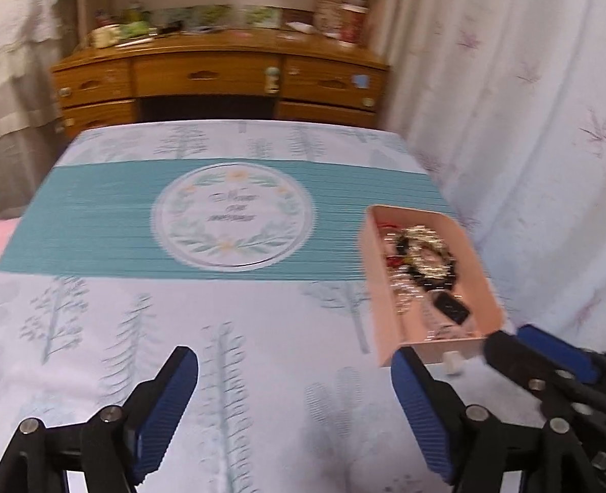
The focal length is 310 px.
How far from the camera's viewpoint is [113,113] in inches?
34.97

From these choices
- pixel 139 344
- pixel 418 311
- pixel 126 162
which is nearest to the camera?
pixel 139 344

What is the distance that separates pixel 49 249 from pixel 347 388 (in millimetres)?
381

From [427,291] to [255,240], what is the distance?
0.652 ft

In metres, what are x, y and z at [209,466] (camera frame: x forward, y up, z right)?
(0.188, -0.167, -0.071)

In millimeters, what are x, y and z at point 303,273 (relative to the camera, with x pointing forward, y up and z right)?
(330, -29, 1)

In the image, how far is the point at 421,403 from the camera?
0.085 meters

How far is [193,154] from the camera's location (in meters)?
0.462

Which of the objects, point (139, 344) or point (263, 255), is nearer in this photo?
point (139, 344)

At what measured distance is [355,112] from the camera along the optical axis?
99.6 centimetres

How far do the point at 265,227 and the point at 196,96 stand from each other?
0.784 meters

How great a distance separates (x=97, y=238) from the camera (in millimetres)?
321

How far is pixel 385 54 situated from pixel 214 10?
0.806m

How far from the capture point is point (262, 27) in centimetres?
117.5

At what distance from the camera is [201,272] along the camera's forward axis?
12.28 inches

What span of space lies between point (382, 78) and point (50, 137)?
1.266 metres

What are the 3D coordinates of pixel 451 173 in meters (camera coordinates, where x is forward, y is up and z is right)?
(0.615, 0.162, 0.323)

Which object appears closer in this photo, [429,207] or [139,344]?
[139,344]

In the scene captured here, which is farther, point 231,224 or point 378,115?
point 378,115

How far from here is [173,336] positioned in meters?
0.258

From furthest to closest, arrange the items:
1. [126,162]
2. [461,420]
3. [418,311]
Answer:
[126,162] > [418,311] > [461,420]

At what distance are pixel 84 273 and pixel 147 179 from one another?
178 millimetres

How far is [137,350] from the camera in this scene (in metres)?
0.242
